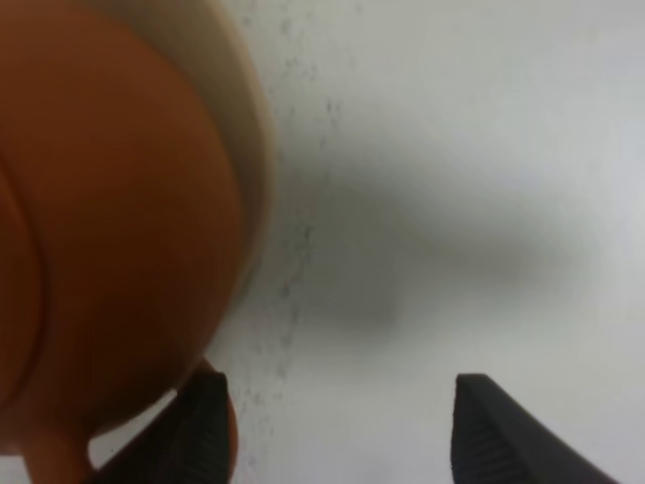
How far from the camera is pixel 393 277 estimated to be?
0.531 ft

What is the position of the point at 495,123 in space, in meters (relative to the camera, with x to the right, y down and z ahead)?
(0.041, -0.027, 0.144)

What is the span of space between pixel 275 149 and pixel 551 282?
0.252 ft

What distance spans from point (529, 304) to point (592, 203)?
0.095 feet

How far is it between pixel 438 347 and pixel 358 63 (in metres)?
0.08

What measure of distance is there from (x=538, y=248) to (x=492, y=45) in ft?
0.16

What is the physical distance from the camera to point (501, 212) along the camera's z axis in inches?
5.91

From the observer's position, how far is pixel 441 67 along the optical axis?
0.14 m

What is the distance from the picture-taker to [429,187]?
0.15 meters

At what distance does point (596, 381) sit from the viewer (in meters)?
0.16

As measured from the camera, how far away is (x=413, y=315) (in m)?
0.16

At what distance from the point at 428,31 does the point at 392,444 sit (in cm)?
11.0

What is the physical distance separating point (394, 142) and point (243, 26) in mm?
47

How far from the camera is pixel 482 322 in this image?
159 mm

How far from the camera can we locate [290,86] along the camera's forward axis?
0.15 metres

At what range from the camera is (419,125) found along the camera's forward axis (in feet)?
0.49

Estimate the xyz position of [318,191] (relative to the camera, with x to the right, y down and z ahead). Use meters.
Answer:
(0.000, -0.012, 0.160)

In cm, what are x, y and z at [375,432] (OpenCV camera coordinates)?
(1.6, 5.5, 17.4)
